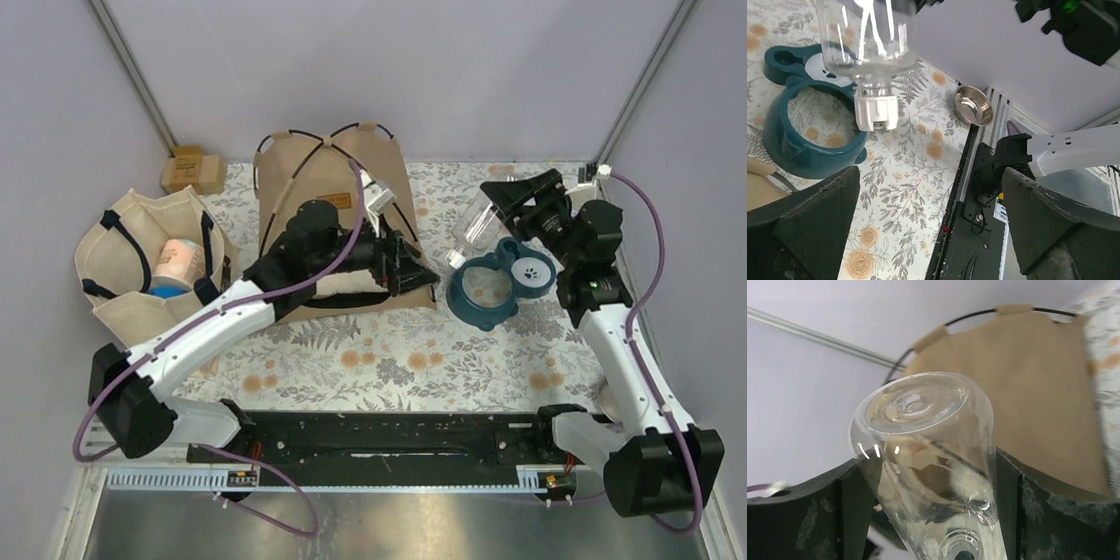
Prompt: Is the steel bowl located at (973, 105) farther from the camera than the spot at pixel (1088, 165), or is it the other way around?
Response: the steel bowl located at (973, 105)

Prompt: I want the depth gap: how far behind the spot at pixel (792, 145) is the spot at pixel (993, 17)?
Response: approximately 26.6 cm

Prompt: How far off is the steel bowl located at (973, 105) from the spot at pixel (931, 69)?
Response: approximately 14.4 cm

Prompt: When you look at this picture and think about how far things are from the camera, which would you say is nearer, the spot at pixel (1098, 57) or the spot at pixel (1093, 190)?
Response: the spot at pixel (1098, 57)

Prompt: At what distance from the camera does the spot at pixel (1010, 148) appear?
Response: approximately 47.8 cm

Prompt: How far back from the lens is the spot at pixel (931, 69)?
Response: approximately 67.8 cm

